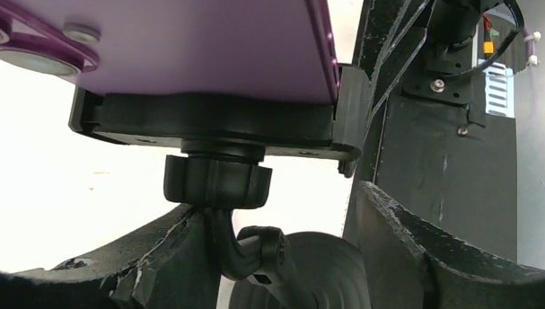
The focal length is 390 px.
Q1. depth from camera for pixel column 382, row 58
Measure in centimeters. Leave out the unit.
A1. 12.1

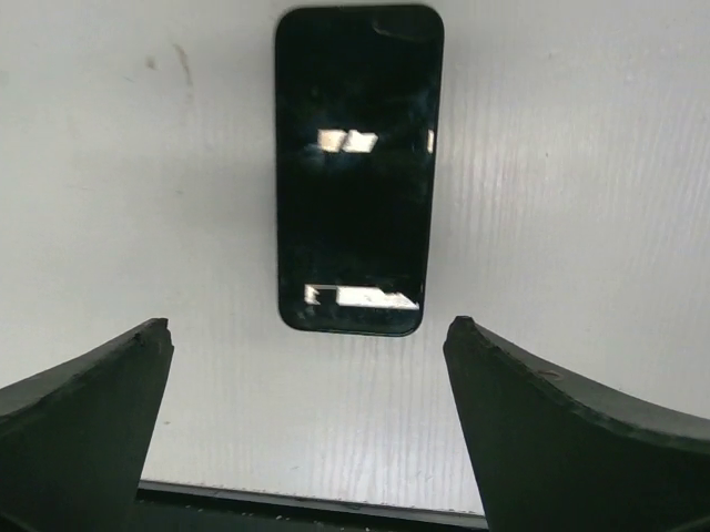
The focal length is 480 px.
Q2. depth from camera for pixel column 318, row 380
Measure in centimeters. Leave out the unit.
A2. 25.9

